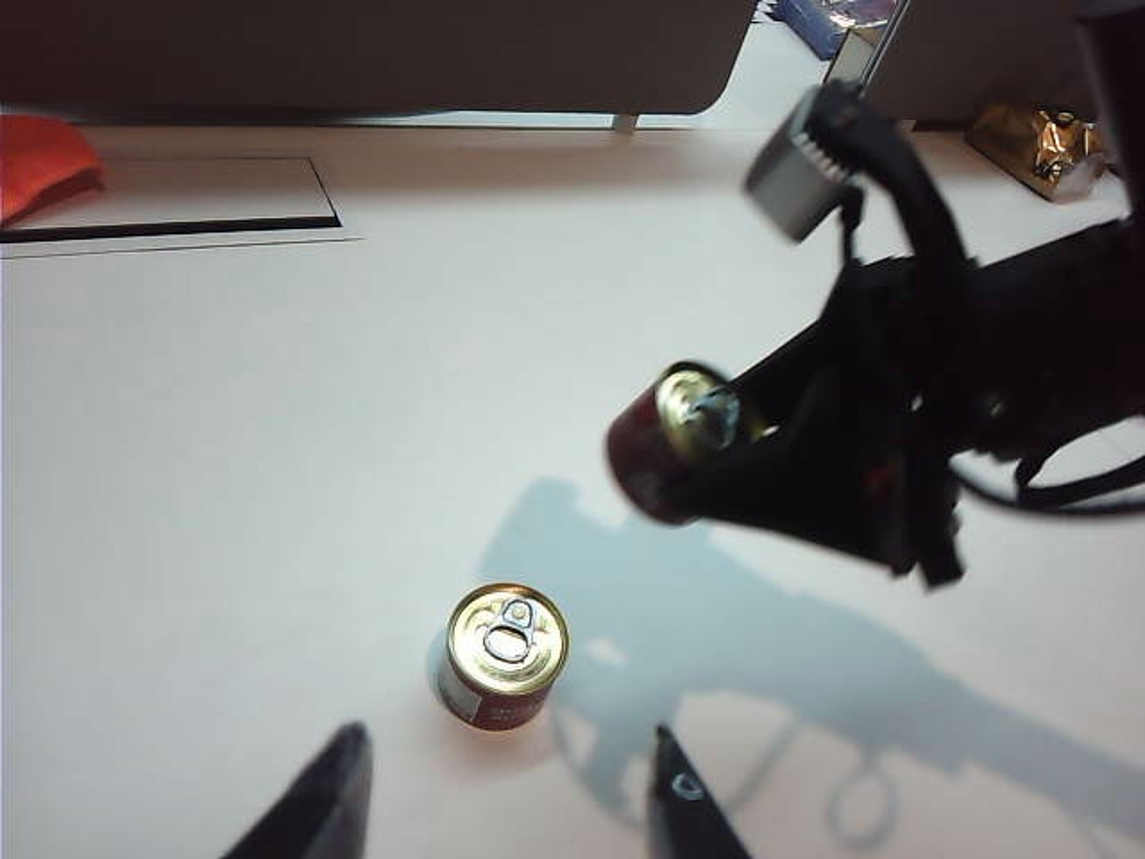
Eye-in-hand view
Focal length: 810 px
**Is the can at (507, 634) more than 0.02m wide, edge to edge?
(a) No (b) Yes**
(b) Yes

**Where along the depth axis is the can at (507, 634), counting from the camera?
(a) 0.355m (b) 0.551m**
(a) 0.355m

